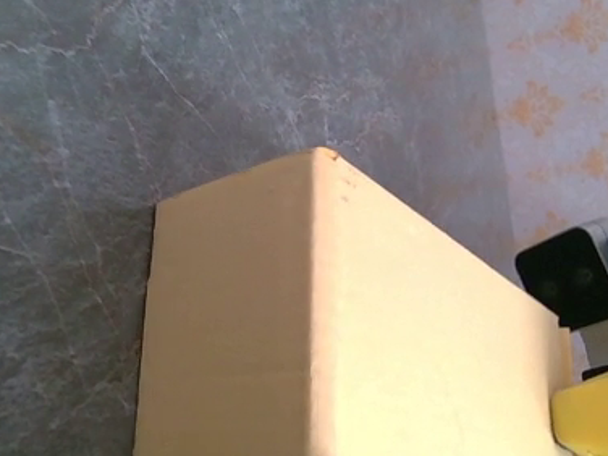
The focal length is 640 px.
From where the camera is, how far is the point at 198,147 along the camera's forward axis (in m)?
0.148

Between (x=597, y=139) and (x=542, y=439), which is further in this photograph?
(x=597, y=139)

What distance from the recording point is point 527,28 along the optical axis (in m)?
0.706

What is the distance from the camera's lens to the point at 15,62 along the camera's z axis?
0.103 metres

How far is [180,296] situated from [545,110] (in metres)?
0.654

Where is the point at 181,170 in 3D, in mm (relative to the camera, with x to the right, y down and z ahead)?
(-27, -13, 141)

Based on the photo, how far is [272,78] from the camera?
7.52 inches

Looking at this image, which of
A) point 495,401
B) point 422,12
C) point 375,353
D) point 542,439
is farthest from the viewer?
point 422,12

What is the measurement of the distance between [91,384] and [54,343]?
0.011 m

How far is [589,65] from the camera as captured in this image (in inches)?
26.68

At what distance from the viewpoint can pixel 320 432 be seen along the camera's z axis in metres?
0.092

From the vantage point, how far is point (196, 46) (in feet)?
0.506

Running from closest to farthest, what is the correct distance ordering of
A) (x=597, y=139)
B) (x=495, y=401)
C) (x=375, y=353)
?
1. (x=375, y=353)
2. (x=495, y=401)
3. (x=597, y=139)

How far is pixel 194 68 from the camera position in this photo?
0.498ft

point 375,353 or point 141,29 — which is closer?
point 375,353

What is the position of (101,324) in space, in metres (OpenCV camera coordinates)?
(-0.036, 0.017, 0.110)

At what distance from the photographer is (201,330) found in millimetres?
110

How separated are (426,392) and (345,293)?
0.034m

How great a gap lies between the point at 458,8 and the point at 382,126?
27.9 centimetres

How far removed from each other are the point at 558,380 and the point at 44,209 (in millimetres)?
168

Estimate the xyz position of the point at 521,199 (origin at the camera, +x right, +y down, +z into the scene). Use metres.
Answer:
(0.233, -0.029, 0.701)

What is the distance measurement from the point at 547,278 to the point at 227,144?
17.8cm

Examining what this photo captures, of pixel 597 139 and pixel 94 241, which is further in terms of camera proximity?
pixel 597 139
